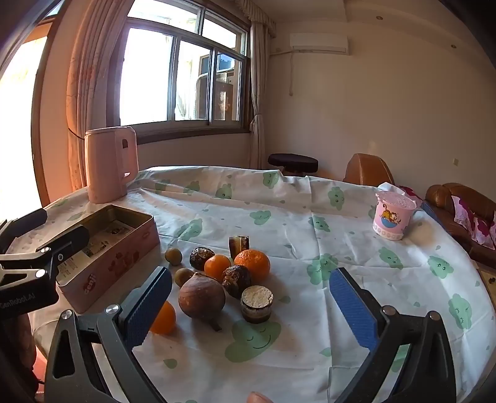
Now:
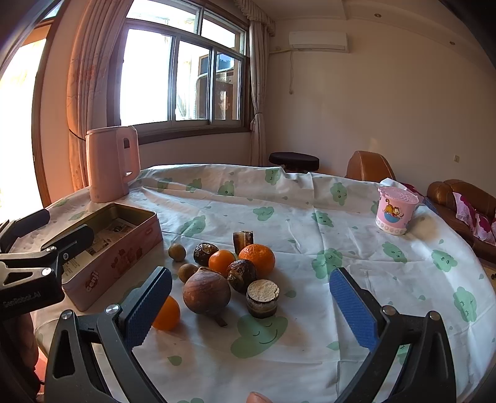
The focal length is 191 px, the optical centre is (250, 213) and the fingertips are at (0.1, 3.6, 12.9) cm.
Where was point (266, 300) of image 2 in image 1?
[259, 306]
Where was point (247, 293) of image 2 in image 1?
[241, 298]
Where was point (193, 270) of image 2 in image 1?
[188, 275]
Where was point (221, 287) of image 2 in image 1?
[216, 293]
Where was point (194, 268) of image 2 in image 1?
[190, 272]
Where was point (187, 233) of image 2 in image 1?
[184, 237]
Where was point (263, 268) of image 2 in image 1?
[258, 274]
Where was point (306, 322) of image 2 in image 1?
[299, 328]
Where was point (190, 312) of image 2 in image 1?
[185, 317]
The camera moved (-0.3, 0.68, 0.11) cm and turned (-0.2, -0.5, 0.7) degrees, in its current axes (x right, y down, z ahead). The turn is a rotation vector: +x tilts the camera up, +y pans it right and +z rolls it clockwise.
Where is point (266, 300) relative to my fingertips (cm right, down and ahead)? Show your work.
Same point in image 1: (259, 306)
Lens distortion: small
With the camera's turn undone = (259, 306) rotated by (0.2, 0.5, -0.7) degrees = (262, 305)
Parallax in y = 305 - 300 = 5 px, too small to triangulate
Depth ≈ 17.0 cm
Right of the camera ≈ 1.5 cm
Down from the camera ≈ 8.4 cm
From the fingertips = (right, down, depth) - fingertips = (1.5, 8.4, 17.0) - (0.1, 3.6, 12.9) = (1.4, 4.8, 4.1) cm
Between the fingers? no
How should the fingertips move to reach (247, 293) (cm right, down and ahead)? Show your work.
Same point in image 1: (241, 298)
Lens distortion: small
With the camera's turn undone = (241, 298) rotated by (0.2, 0.5, -0.7) degrees = (244, 297)
Parallax in y = 297 - 293 = 4 px, too small to triangulate
Depth ≈ 18.1 cm
Right of the camera ≈ -0.3 cm
Down from the camera ≈ 8.0 cm
From the fingertips = (right, down, depth) - fingertips = (-0.3, 8.0, 18.1) - (0.1, 3.6, 12.9) = (-0.4, 4.4, 5.2) cm
Between the fingers? no
